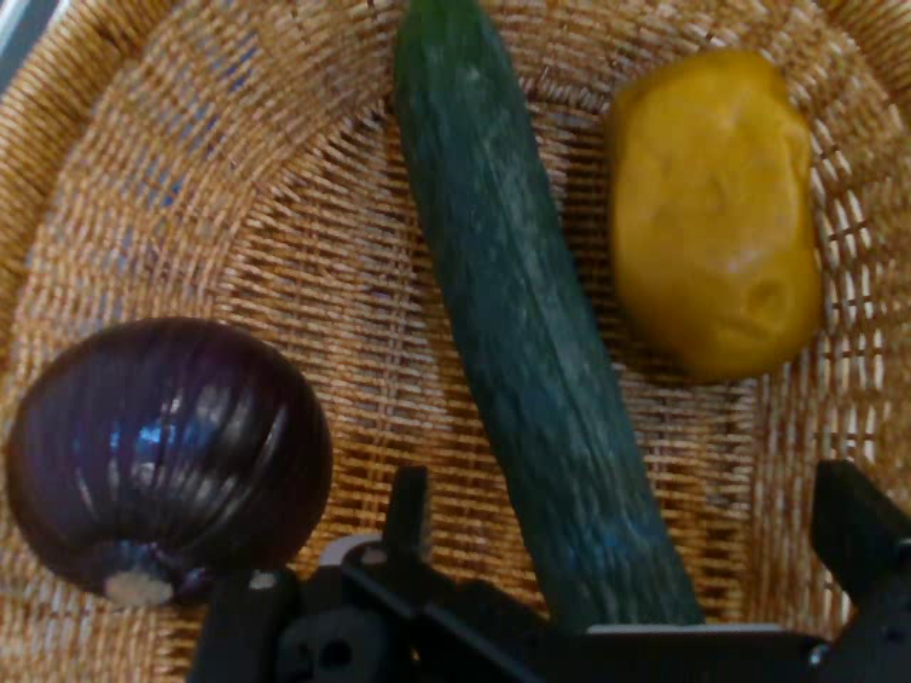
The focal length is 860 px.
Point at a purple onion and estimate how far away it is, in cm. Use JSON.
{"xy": [168, 454], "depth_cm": 19.8}
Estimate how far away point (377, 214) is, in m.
0.285
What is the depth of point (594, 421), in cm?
21.8
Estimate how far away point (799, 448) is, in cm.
25.0
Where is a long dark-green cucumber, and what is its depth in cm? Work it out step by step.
Position in the image: (528, 355)
Edge pixels: (456, 346), (588, 300)
Apparent size = sqrt((588 - 456)^2 + (346 - 300)^2) = 140 px
Actual size: about 3.8 cm
Depth = focal length * actual size / apparent size = 860 * 3.8 / 140 = 23.3 cm
